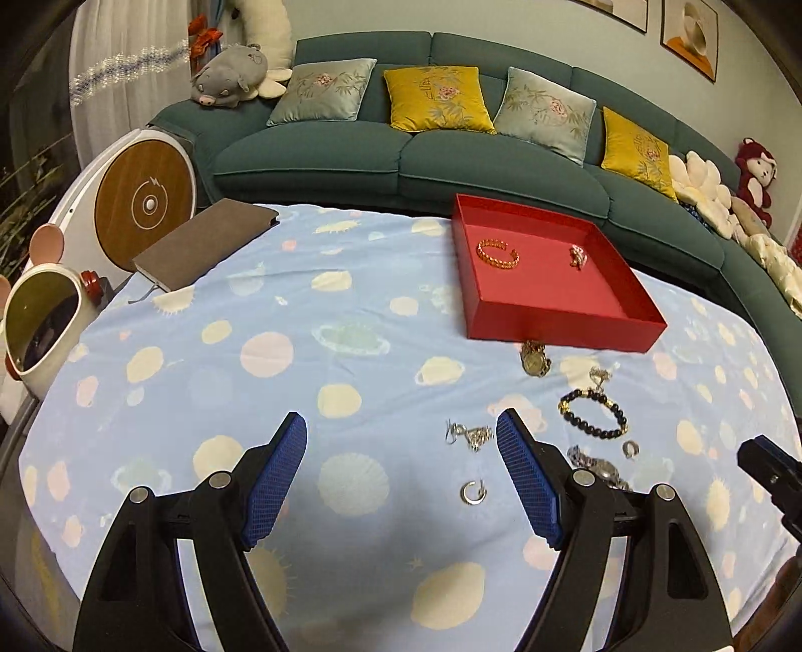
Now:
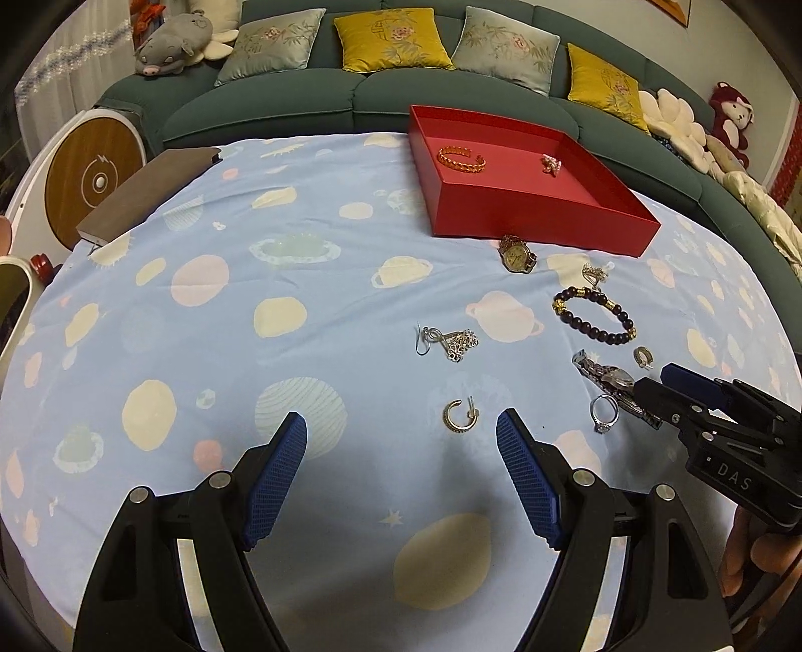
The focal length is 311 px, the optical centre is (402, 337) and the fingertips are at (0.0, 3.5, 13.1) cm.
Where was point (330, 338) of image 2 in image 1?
[379, 424]
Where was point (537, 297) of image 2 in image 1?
[547, 399]
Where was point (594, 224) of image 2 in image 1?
[604, 330]
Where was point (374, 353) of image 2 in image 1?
[413, 440]
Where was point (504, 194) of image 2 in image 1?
[528, 309]
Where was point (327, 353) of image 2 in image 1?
[376, 436]
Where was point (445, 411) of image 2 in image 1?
[462, 489]
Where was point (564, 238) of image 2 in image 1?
[578, 340]
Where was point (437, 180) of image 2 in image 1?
[475, 291]
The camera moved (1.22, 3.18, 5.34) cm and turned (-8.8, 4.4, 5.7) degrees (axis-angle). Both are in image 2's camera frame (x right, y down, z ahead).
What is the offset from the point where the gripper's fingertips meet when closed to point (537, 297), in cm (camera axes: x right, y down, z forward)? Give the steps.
In image 1: (547, 399)
Lens distortion: too large to triangulate
Depth by eye ≈ 20.9 cm
Right of the camera ≈ 9.8 cm
Down from the camera ≈ -2.8 cm
From the fingertips = (right, down, depth) - fingertips = (9.8, -2.8, 20.9) - (0.0, 3.5, 13.1) = (9.8, -6.3, 7.8) cm
If I closed now, would that point be between the fingertips? no
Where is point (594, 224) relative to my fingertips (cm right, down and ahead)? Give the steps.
In image 1: (604, 330)
Lens distortion: too large to triangulate
Depth by eye ≈ 22.6 cm
Right of the camera ≈ 17.1 cm
Down from the camera ≈ -10.0 cm
From the fingertips = (right, down, depth) - fingertips = (17.1, -10.0, 22.6) - (0.0, 3.5, 13.1) = (17.1, -13.5, 9.5) cm
If I closed now, would that point be between the fingertips? no
